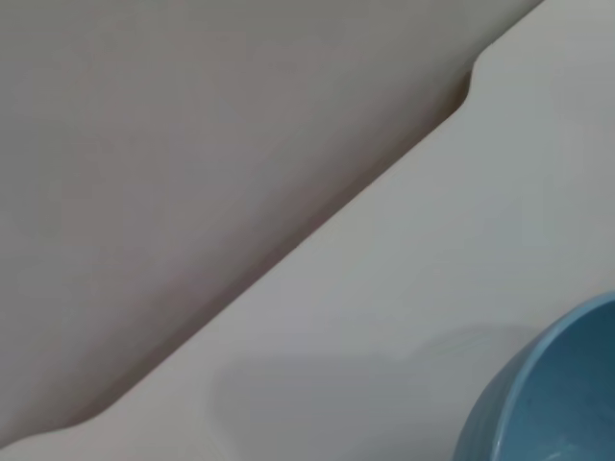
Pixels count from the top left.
(1) Where along the depth axis is the spot at pixel x=310, y=241, counting from the camera?
Solution: 0.380 m
(2) Estimate the distance between the camera and the spot at pixel x=211, y=299.
Solution: 0.393 m
(3) Compute the depth of the spot at pixel x=44, y=71 in camera coordinates.
Solution: 0.227 m
(4) Where along the depth axis is the spot at pixel x=503, y=118, counting from the camera?
Solution: 0.416 m
(5) Let me know the depth of the spot at pixel x=200, y=157.
Solution: 0.313 m
